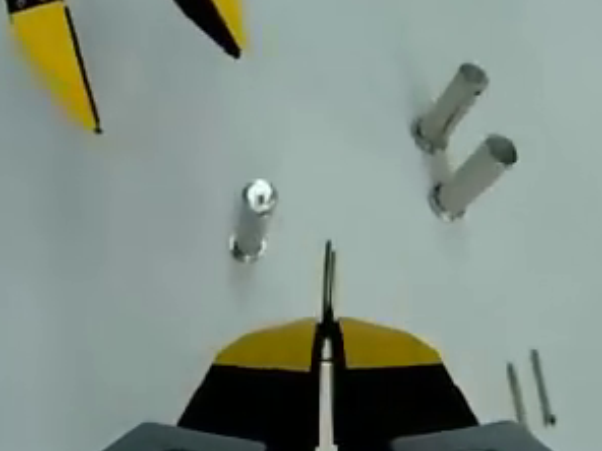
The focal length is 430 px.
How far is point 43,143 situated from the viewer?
21.5 cm

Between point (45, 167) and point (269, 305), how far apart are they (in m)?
0.143

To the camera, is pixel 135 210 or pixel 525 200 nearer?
pixel 135 210

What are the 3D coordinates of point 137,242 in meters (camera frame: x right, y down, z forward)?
(-0.082, 0.011, 0.209)

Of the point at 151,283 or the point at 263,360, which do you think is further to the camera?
the point at 151,283

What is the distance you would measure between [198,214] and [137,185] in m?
0.037

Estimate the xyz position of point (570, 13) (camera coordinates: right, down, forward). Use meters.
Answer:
(0.334, -0.241, 0.405)

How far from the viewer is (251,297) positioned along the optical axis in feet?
0.696

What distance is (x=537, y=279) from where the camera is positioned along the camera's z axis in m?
0.250

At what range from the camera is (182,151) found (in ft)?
0.765

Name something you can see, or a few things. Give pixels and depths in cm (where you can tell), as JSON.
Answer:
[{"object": "single metal pin", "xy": [253, 220], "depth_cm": 17.2}, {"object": "cotter pin", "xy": [326, 281]}]

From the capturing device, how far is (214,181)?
231mm

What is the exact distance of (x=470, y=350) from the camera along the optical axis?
0.224 meters

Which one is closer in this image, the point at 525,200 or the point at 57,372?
the point at 57,372

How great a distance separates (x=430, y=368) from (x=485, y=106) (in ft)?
0.880

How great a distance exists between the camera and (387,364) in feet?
0.295

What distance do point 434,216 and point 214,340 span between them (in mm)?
144

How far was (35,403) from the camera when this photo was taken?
0.547 ft
